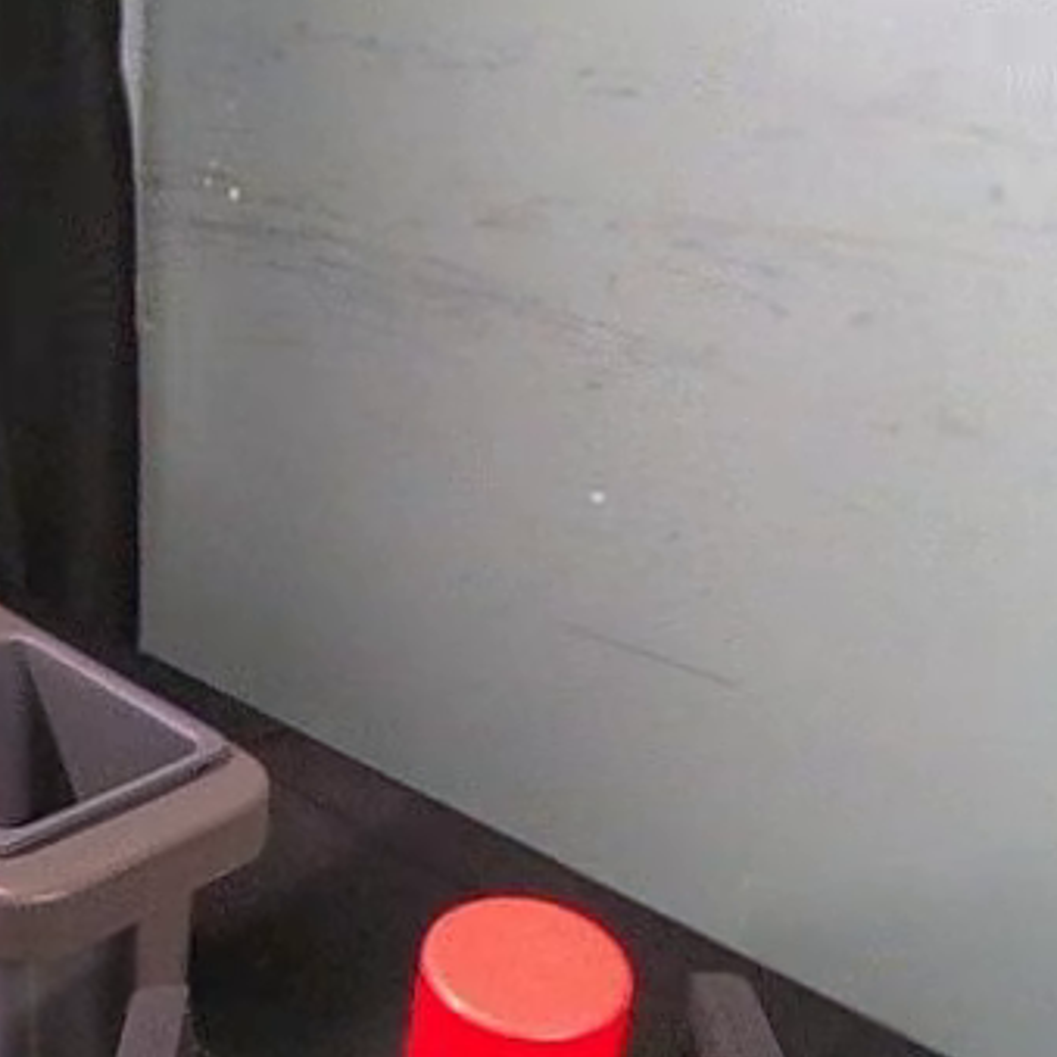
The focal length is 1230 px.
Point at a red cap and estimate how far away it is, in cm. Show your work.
Position in the image: (522, 986)
Edge pixels: (414, 1015), (620, 1047)
Size in pixels = √((620 − 414)² + (1047 − 1015)²) = 208 px
Physical size ≈ 2.7 cm
Distance = focal length × physical size / size in pixels = 1230 × 2.7 / 208 = 16.0 cm
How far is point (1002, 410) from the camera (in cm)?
61.1
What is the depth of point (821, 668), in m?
0.70
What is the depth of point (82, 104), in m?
0.89
